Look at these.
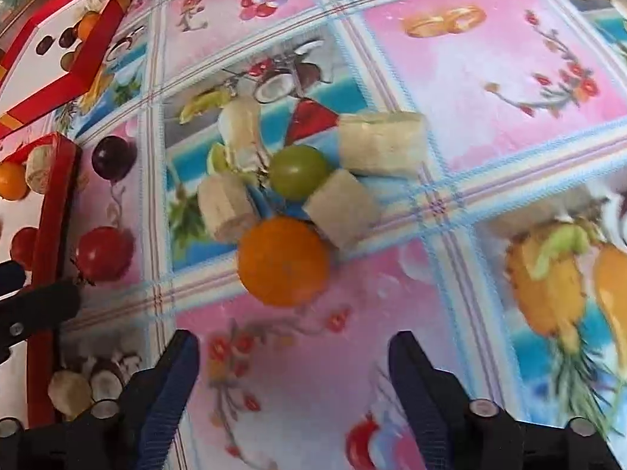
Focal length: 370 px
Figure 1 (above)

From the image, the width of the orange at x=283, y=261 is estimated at 0.037m.
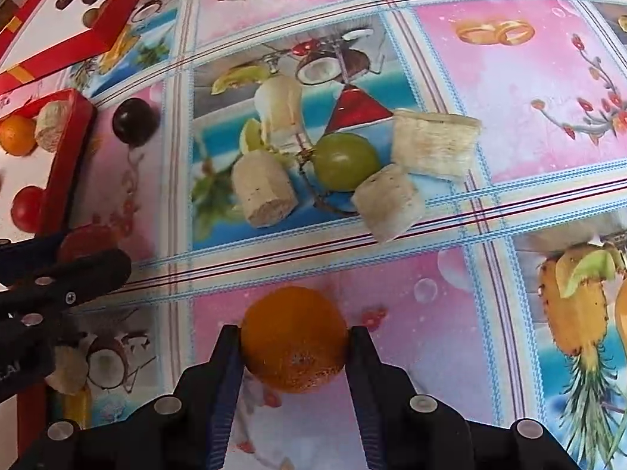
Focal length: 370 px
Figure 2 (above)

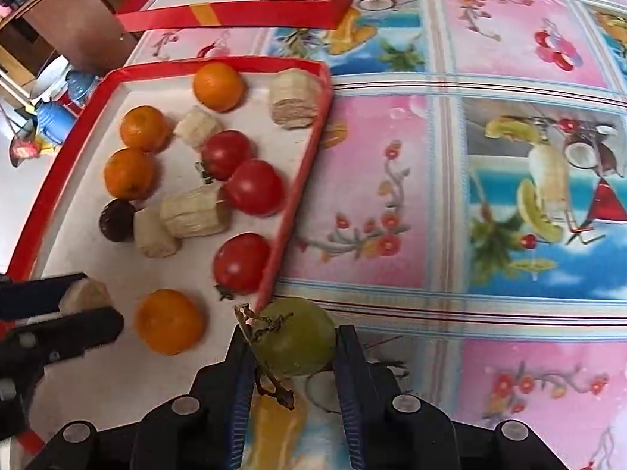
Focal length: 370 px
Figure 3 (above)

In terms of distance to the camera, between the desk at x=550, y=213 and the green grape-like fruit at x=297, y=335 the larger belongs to the desk.
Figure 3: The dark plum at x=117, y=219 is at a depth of 0.215m.
